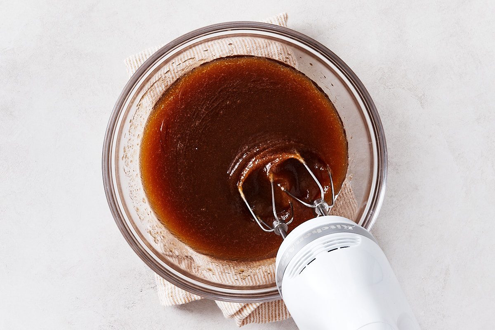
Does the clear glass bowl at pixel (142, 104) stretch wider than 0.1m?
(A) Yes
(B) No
(A) Yes
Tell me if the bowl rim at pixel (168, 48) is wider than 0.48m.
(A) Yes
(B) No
(B) No
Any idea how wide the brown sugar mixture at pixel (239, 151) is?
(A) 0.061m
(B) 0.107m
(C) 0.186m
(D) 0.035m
(C) 0.186m
